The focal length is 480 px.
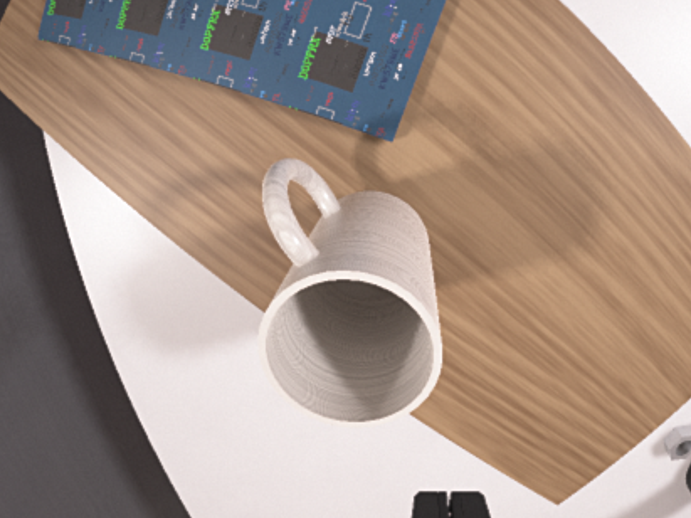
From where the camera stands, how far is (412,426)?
323mm

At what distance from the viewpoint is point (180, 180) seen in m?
0.28

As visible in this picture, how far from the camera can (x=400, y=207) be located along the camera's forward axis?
249 millimetres

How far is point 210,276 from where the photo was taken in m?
0.30

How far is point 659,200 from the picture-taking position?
24.4cm

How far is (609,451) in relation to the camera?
31.4 centimetres

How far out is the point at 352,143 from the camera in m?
0.26

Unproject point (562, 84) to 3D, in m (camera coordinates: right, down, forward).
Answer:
(0.115, -0.094, 0.230)

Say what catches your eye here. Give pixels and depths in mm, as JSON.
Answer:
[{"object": "mug", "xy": [350, 323], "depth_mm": 254}, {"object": "nut", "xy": [678, 436], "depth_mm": 294}]

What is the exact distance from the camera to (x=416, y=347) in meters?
0.21

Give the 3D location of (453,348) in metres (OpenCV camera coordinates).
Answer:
(0.067, 0.057, 0.295)
